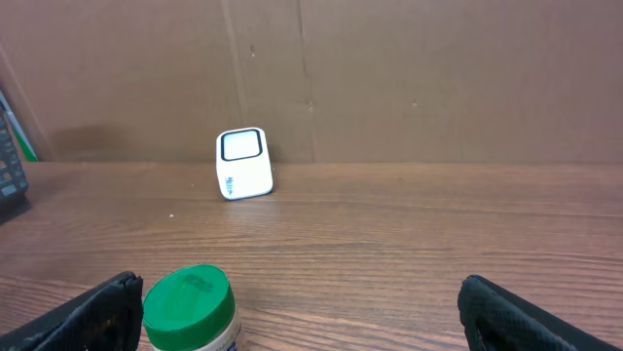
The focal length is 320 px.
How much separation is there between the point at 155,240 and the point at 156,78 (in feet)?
1.27

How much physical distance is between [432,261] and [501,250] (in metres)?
0.08

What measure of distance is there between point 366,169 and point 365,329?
35.1cm

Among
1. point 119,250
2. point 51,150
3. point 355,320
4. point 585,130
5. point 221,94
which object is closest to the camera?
point 355,320

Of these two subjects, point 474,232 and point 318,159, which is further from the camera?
point 318,159

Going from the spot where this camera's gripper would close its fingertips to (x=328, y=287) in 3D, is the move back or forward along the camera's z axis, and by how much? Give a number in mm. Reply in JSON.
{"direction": "forward", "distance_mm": 246}

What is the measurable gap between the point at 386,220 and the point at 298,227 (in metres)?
0.12

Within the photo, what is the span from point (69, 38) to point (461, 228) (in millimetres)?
865

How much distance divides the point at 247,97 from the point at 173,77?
0.17 m

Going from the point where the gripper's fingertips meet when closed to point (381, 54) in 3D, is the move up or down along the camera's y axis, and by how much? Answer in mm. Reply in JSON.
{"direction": "up", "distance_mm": 240}

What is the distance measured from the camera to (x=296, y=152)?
2.179 ft

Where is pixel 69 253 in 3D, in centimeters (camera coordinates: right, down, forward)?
(-34.4, 11.3, 44.9)

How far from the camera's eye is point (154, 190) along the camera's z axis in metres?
0.61

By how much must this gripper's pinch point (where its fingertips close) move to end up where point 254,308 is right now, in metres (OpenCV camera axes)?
(-0.056, 0.104, 0.230)

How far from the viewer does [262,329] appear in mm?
302

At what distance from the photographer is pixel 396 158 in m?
0.61

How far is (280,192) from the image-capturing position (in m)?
0.55

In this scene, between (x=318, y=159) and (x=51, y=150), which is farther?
(x=51, y=150)

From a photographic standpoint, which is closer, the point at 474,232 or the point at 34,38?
the point at 474,232

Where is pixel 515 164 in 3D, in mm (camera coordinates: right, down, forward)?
(366, -17, 554)

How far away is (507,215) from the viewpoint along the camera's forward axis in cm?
42.1

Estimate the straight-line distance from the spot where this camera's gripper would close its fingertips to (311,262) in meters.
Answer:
0.29

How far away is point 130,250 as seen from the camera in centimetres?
44.1

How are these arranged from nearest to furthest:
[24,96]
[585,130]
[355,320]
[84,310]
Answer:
1. [84,310]
2. [355,320]
3. [585,130]
4. [24,96]

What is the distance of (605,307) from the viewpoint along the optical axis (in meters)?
0.28

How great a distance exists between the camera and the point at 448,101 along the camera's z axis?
54.4 centimetres

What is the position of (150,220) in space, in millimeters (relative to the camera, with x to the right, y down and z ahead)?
(-256, 75, 509)
